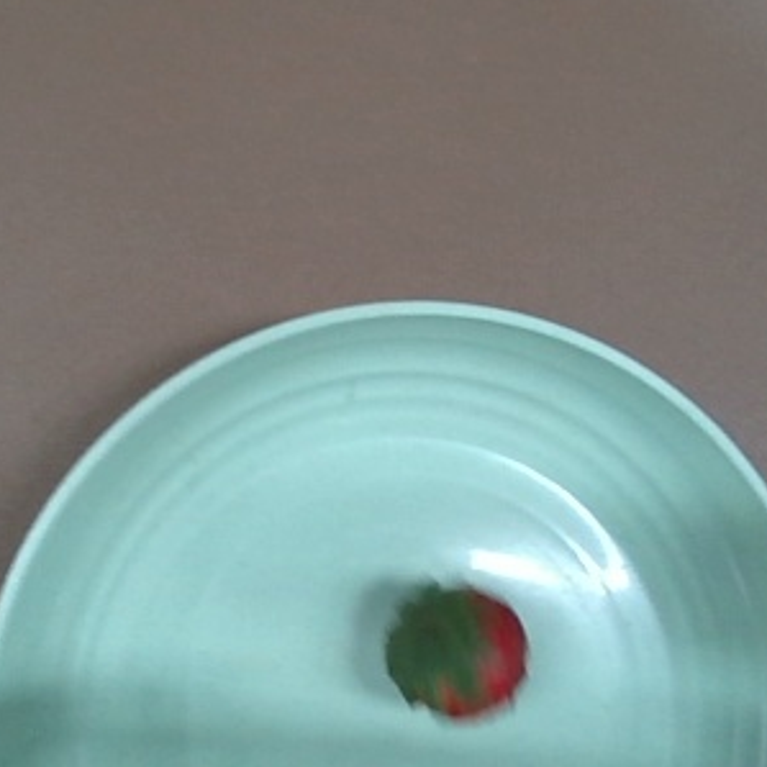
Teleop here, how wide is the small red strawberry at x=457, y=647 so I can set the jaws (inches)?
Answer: 1.3 inches
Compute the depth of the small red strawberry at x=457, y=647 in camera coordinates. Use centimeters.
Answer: 22.5 centimeters
